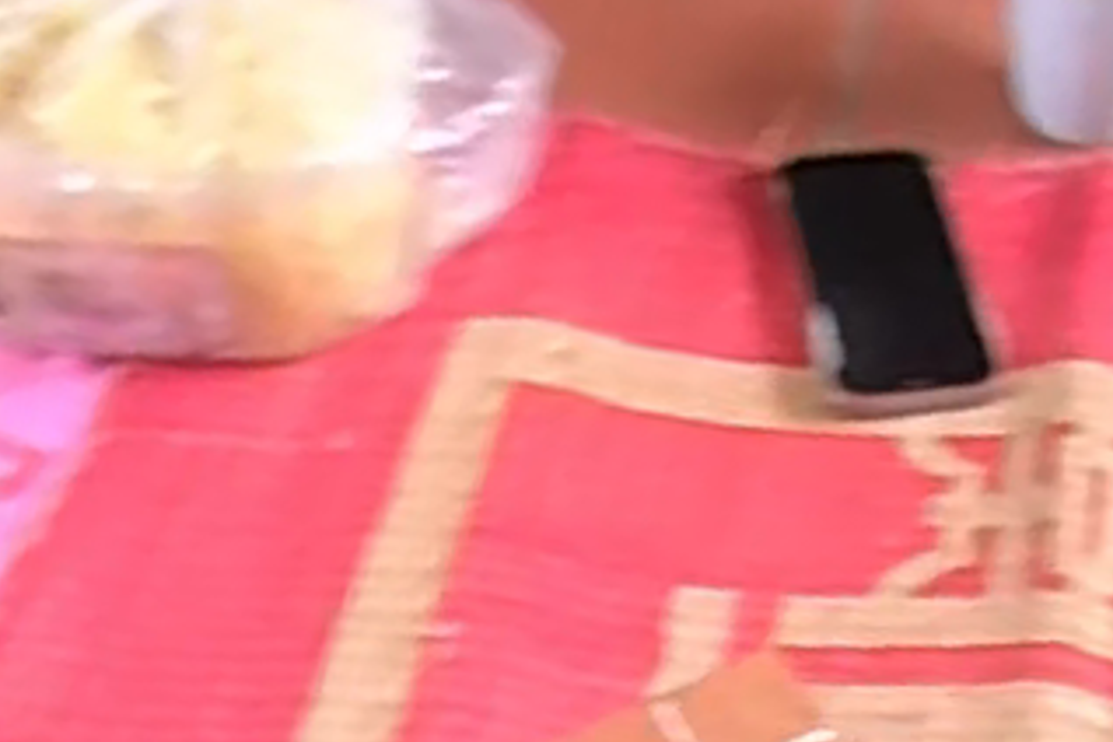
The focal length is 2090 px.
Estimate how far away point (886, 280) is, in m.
0.89
